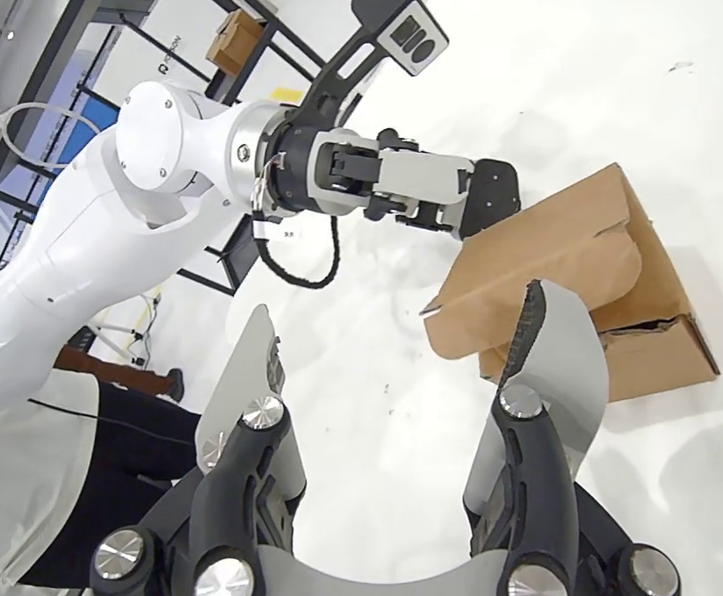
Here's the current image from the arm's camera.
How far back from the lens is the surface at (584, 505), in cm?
Somewhere near 7.4 cm.
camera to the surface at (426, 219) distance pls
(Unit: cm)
Looks like 28.8 cm.
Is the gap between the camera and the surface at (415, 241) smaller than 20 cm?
no
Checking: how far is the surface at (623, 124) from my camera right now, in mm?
Roughly 270 mm.
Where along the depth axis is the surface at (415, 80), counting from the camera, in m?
Roughly 0.495 m.
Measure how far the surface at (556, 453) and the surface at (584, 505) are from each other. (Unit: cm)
Around 1.2 cm.
